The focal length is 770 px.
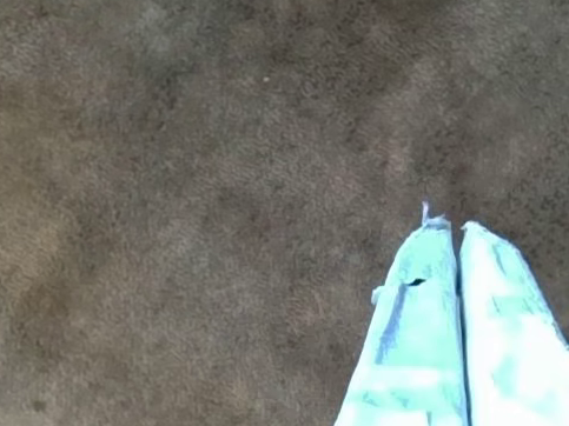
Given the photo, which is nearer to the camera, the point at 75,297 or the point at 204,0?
the point at 204,0

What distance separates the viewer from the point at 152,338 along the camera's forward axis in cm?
51.8

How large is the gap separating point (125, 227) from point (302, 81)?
0.482ft

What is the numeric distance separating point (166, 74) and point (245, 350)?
0.182 m

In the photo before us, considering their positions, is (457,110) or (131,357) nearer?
(457,110)

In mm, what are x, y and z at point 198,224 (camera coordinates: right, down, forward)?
(-54, 9, 502)

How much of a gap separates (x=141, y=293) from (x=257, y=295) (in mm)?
76

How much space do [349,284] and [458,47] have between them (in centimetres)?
16.2

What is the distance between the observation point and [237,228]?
499mm

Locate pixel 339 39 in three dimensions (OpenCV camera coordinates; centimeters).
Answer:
(3.4, -10.3, 47.2)

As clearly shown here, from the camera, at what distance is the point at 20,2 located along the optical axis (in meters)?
0.498

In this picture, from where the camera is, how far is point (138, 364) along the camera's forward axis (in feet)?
1.716

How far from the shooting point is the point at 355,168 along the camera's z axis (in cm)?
48.2

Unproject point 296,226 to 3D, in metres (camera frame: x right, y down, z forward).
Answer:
(0.008, 0.010, 0.493)

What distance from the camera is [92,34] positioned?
0.494m

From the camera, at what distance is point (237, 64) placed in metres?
0.483

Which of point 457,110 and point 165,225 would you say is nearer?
point 457,110

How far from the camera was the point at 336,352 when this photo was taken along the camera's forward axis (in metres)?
0.503

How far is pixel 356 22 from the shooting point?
0.469 m

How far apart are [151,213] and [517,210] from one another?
0.232m

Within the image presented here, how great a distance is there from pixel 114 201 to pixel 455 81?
227mm
